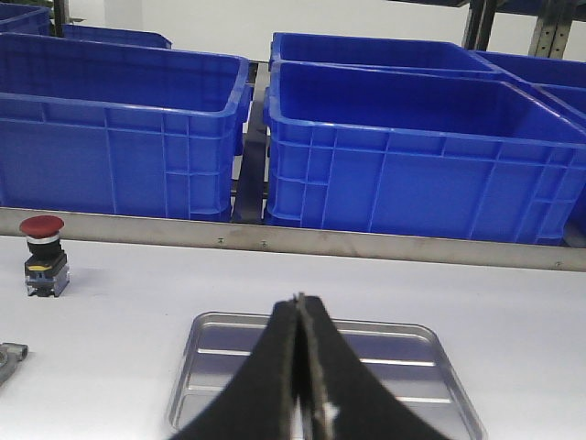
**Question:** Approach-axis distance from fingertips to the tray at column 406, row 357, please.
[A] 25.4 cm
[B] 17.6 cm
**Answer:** A

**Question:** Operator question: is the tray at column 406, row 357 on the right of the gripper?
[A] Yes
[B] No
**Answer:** A

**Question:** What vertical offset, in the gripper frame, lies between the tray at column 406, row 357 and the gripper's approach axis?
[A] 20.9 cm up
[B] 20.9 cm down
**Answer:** B

